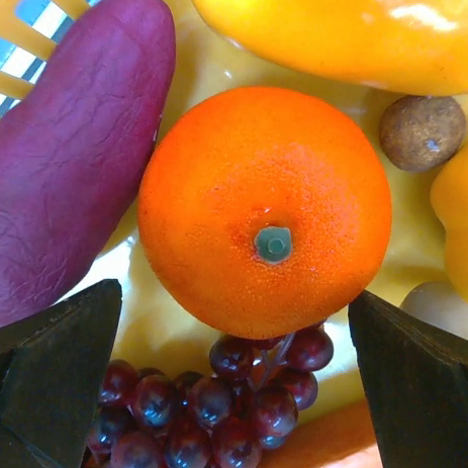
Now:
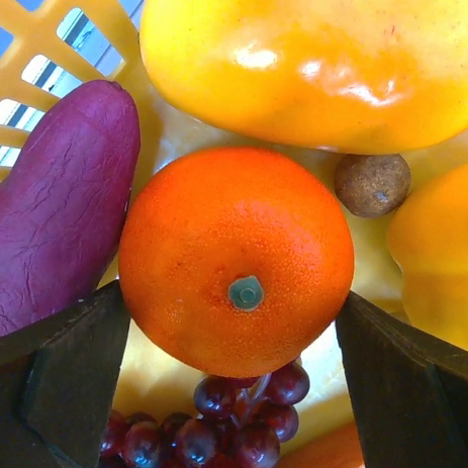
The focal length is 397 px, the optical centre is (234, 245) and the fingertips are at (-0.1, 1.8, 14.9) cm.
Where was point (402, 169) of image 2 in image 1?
[458, 116]
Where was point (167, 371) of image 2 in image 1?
[183, 326]
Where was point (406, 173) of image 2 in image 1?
[462, 121]
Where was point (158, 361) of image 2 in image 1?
[174, 314]
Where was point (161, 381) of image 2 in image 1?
[176, 335]
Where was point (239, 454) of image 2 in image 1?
[254, 417]
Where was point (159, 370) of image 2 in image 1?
[174, 324]
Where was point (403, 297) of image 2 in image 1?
[446, 262]
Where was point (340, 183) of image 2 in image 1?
[386, 130]
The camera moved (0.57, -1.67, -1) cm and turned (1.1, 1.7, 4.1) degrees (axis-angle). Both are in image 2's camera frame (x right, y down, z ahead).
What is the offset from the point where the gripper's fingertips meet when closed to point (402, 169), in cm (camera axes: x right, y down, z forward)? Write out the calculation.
In image 1: (458, 116)
Lens distortion: small
Without the rotation = (458, 116) rotated by (-1.1, -1.7, -4.1) degrees = (432, 111)
Disparity in y = 111 − 169 = -58 px
Pixels from centre = 111 − 245 = -134 px
Depth = (focal length × move down − pixels from centre × move ahead) / disparity = (397 × (-1.67) − (-134) × (-1)) / (-58) = (-662.99 − 134) / (-58) = -796.99 / (-58) = 13.7 cm
Right of the camera = (x − centre x) × depth / focal length = (402 − 234) × 13.7 / 397 = 5.8 cm
Down from the camera = (y − centre y) × depth / focal length = (169 − 245) × 13.7 / 397 = -2.6 cm
From the fingertips = (right, down, depth) − fingertips = (5.8, -2.6, 13.7) − (-0.1, 1.8, 14.9) = (5.9, -4.4, -1.2) cm
Between the fingers? no
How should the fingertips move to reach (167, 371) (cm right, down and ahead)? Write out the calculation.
In image 1: (183, 326)
Lens distortion: small
Without the rotation = (183, 326) rotated by (-1.1, -1.7, -4.1) degrees = (177, 338)
Disparity in y = 338 − 371 = -33 px
Pixels from centre = 338 − 245 = 93 px
Depth = (focal length × move down − pixels from centre × move ahead) / disparity = (397 × (-1.67) − 93 × (-1)) / (-33) = (-662.99 − (-93)) / (-33) = -569.99 / (-33) = 17.3 cm
Right of the camera = (x − centre x) × depth / focal length = (167 − 234) × 17.3 / 397 = -2.9 cm
Down from the camera = (y − centre y) × depth / focal length = (371 − 245) × 17.3 / 397 = 5.5 cm
From the fingertips = (right, down, depth) − fingertips = (-2.9, 5.5, 17.3) − (-0.1, 1.8, 14.9) = (-2.8, 3.7, 2.4) cm
Between the fingers? no
